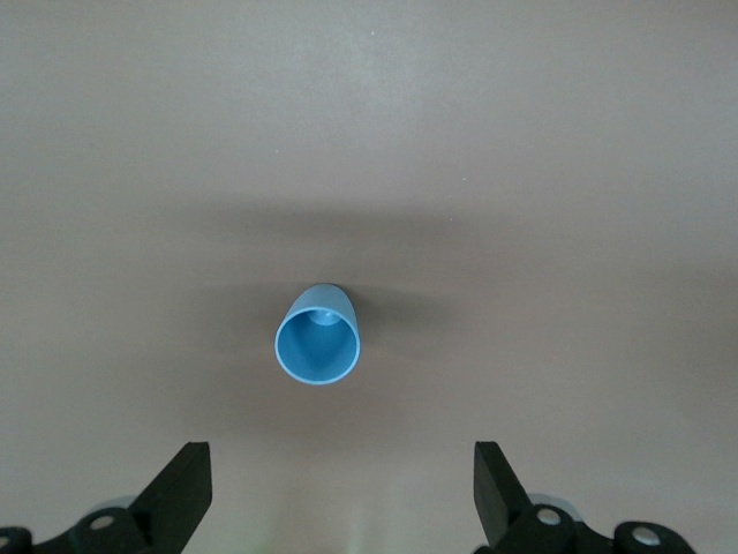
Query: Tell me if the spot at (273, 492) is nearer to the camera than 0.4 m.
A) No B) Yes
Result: A)
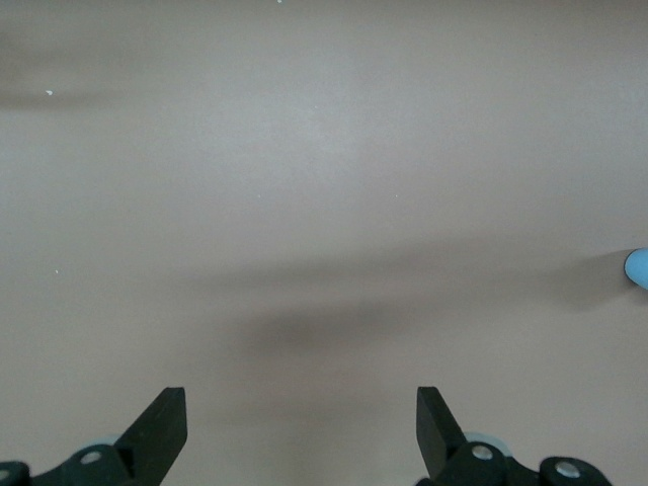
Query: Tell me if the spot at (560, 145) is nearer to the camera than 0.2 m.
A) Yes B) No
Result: B)
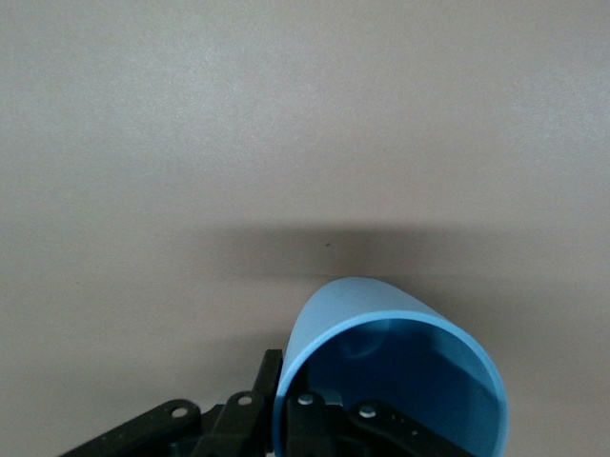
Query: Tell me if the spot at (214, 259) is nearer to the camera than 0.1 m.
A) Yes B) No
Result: B)
